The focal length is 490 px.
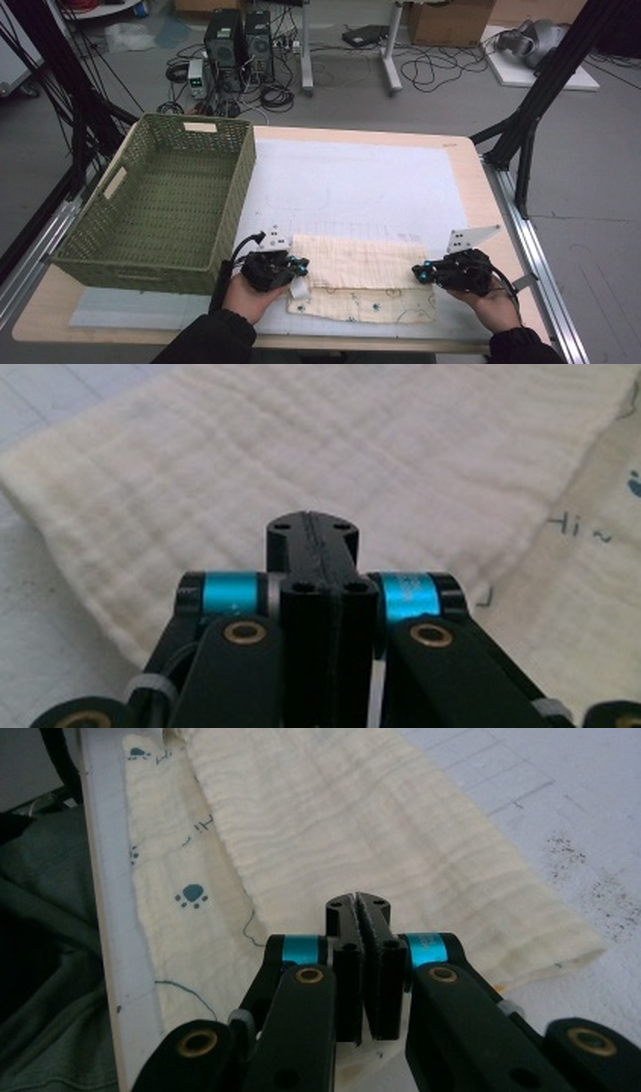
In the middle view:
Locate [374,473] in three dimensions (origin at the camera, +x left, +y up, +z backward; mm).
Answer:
(-18, 25, -174)

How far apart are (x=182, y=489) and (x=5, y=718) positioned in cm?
7.3

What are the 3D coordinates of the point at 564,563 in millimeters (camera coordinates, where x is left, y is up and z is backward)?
(-84, -6, -181)

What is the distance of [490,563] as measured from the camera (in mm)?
166

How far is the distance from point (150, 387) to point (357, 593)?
0.12m

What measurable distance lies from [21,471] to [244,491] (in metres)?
0.07

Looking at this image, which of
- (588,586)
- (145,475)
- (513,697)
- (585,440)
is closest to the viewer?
(513,697)

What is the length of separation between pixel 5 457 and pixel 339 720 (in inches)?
4.55

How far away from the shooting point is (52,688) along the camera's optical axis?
112mm

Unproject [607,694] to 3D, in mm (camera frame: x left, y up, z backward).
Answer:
(-86, -45, -160)

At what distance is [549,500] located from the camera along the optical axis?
0.19m

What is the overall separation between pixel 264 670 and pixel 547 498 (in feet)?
0.50

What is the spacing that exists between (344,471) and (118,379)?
0.09m

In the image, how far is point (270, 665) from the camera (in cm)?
6.5

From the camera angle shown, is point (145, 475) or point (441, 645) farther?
point (145, 475)

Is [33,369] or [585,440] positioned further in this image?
[585,440]

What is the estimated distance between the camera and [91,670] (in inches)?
4.59

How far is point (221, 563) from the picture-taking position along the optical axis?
0.13 metres

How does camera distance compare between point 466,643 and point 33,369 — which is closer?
point 466,643

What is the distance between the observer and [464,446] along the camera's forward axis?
193 mm

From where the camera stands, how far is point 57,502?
0.12m

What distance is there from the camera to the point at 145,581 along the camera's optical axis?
11.3 cm

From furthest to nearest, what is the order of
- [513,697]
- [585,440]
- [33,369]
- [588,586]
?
[585,440] → [588,586] → [33,369] → [513,697]
